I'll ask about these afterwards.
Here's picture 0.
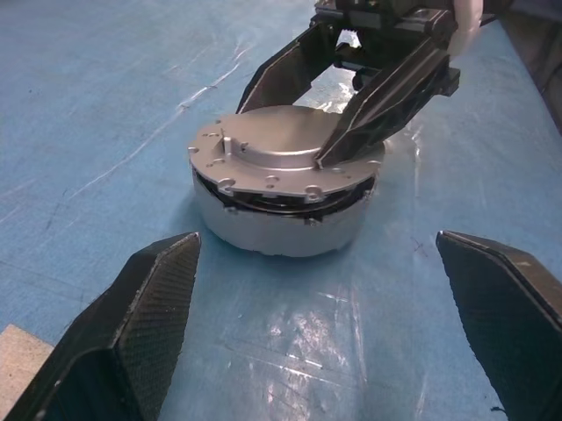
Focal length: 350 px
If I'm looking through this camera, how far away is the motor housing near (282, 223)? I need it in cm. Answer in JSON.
{"answer_cm": 14.0}
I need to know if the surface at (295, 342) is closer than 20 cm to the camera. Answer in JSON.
{"answer": true}
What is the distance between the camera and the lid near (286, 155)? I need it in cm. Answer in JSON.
{"answer_cm": 14.1}
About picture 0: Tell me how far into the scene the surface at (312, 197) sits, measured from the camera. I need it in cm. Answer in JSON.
{"answer_cm": 13.1}
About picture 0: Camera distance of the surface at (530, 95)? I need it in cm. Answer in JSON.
{"answer_cm": 34.0}
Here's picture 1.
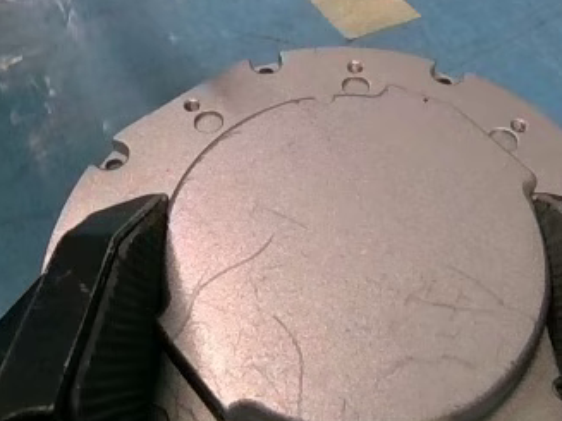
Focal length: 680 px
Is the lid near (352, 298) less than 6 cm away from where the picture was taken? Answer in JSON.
{"answer": false}
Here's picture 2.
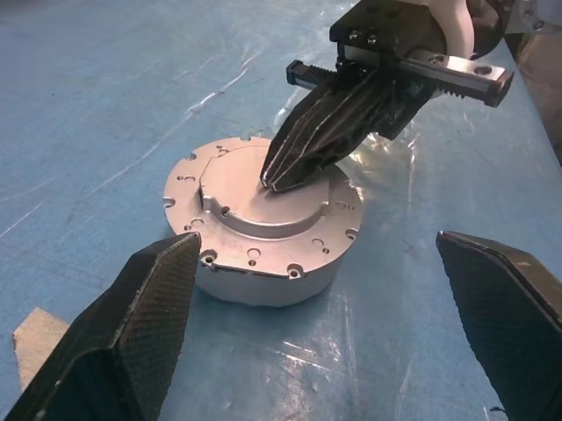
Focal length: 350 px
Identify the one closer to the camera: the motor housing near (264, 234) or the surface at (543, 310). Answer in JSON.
{"answer": "surface at (543, 310)"}
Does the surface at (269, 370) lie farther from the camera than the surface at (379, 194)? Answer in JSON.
{"answer": false}
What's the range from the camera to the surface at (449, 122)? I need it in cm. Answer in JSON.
{"answer_cm": 30.9}
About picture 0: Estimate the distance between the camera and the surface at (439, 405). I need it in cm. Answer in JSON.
{"answer_cm": 13.1}
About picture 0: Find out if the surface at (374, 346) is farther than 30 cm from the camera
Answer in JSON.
{"answer": false}
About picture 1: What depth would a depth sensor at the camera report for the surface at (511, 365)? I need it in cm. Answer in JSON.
{"answer_cm": 8.7}
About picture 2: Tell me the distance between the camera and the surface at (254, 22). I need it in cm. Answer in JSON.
{"answer_cm": 40.5}
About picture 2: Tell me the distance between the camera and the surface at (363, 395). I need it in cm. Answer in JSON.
{"answer_cm": 14.2}
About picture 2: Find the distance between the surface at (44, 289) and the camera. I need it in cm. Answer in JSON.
{"answer_cm": 16.1}
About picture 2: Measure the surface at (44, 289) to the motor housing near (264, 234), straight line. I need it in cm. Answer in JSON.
{"answer_cm": 11.0}
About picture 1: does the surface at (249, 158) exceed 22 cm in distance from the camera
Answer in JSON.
{"answer": false}
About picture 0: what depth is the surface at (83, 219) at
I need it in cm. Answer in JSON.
{"answer_cm": 17.7}
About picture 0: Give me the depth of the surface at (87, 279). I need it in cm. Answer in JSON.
{"answer_cm": 15.4}
